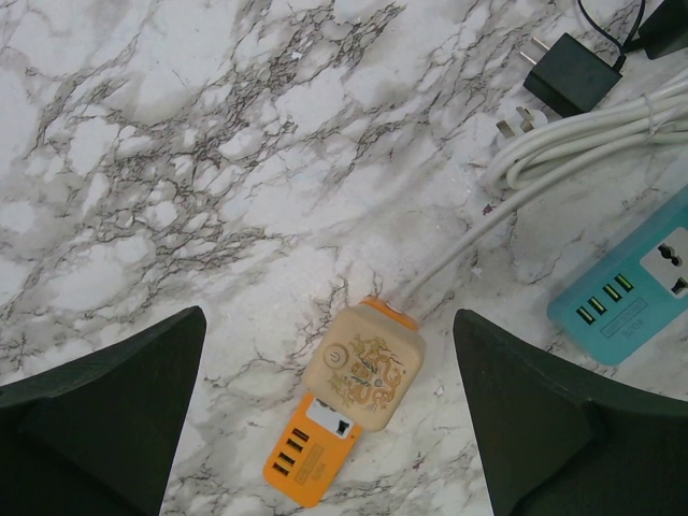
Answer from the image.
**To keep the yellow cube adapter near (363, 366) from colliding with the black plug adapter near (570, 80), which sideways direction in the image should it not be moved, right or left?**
right

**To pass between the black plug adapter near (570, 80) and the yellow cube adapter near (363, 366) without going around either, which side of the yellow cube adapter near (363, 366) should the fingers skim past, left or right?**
right

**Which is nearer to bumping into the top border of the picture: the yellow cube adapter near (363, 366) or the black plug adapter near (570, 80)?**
the black plug adapter

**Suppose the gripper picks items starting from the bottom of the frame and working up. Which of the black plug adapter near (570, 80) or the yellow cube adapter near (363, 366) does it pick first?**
the yellow cube adapter

